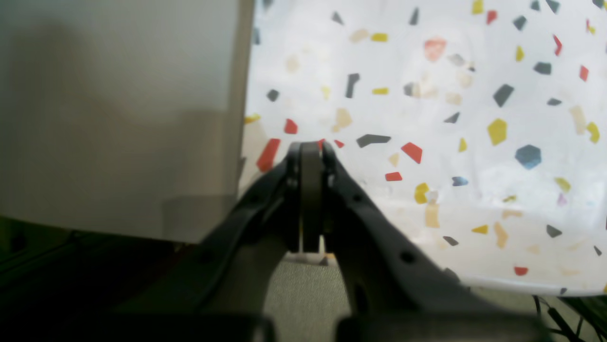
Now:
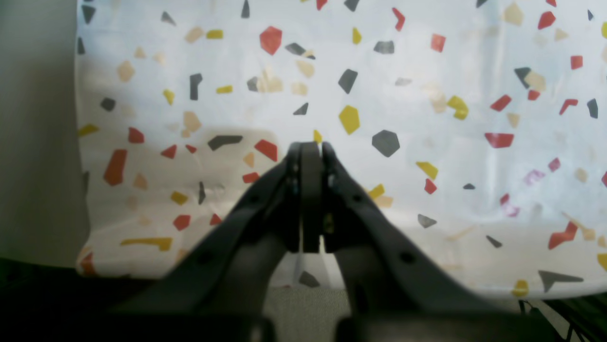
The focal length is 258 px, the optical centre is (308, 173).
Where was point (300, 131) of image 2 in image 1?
[447, 138]
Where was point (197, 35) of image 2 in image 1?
[361, 36]
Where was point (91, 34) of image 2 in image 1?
[266, 25]
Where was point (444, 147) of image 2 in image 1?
[581, 166]
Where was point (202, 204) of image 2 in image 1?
hidden
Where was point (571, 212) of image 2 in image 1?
out of view
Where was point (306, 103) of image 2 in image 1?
[458, 112]
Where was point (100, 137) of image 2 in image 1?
[260, 125]
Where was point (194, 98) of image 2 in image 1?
[349, 96]
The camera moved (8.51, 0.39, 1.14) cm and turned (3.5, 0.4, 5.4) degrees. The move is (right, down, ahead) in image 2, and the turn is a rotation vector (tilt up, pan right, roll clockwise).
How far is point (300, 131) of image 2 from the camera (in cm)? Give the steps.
Same point in image 1: (447, 138)
Lens distortion: small
Corrected for the turn = (447, 138) rotated by (-3.5, -0.4, -5.4) degrees = (440, 141)
Disparity in x = 440 - 300 = 140 px
Pixels from centre = 440 - 308 = 132 px
Depth = (focal length × move right - pixels from centre × move ahead) / disparity = (258 × 8.51 - 132 × 1.14) / 140 = (2195.58 - 150.48) / 140 = 2045.1 / 140 = 14.6 cm
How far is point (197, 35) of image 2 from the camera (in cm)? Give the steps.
Same point in image 1: (361, 36)
Lens distortion: small
Corrected for the turn = (361, 36) rotated by (-3.5, -0.4, -5.4) degrees = (346, 52)
Disparity in x = 346 - 197 = 149 px
Pixels from centre = 346 - 308 = 38 px
Depth = (focal length × move right - pixels from centre × move ahead) / disparity = (258 × 8.51 - 38 × 1.14) / 149 = (2195.58 - 43.32) / 149 = 2152.26 / 149 = 14.4 cm
